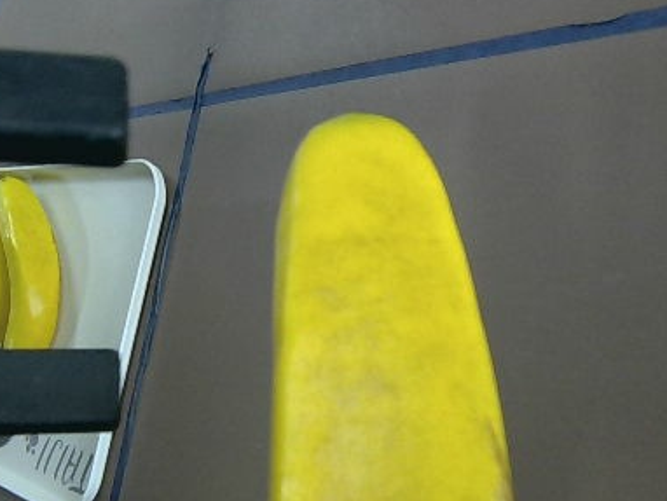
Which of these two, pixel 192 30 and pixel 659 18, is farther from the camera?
pixel 192 30

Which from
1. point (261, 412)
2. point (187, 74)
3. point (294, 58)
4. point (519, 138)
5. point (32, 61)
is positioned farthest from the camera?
point (187, 74)

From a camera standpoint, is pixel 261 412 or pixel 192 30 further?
pixel 192 30

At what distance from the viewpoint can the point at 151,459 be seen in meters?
0.53

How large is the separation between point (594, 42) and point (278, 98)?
0.704 feet

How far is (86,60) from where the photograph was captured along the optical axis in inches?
7.86

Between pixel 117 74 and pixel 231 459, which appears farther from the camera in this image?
pixel 231 459

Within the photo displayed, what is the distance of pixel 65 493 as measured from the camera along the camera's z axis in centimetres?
57.9

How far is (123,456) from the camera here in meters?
0.55

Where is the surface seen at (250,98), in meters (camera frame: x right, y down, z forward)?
(-0.057, -0.103, 0.555)

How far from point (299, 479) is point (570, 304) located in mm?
280

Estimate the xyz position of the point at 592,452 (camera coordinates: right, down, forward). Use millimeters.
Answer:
(110, 86, 341)

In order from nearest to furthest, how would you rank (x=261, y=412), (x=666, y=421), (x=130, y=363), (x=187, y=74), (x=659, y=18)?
(x=666, y=421), (x=659, y=18), (x=261, y=412), (x=130, y=363), (x=187, y=74)

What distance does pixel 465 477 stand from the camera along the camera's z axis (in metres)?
0.11

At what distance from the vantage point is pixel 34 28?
81.3cm

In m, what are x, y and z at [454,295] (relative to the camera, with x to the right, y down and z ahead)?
(0.019, 0.007, 0.125)

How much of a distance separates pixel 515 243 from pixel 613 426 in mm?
98

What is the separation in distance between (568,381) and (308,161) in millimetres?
252

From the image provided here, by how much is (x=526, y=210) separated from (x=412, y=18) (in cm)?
14.8

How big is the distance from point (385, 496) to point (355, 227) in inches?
1.72

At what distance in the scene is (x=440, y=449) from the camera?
0.354 ft

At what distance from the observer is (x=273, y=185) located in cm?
51.8

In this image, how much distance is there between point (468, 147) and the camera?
0.42 m
